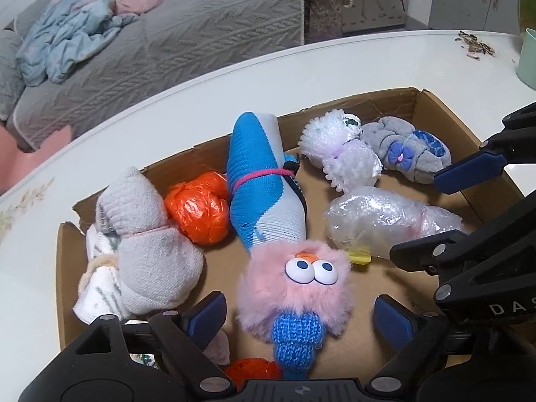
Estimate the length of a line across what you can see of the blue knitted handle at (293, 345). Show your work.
True size ~ 2.4 cm
Endpoints: (274, 345), (321, 345)
Size in the image = 321 - 274 = 47 px
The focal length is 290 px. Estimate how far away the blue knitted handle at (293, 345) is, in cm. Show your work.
Depth = focal length * true size / size in the image = 290 * 2.4 / 47 = 14.8 cm
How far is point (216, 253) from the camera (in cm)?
20.2
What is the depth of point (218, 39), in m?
0.798
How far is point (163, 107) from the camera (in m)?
0.301
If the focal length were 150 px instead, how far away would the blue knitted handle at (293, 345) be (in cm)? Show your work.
Depth = focal length * true size / size in the image = 150 * 2.4 / 47 = 7.7 cm
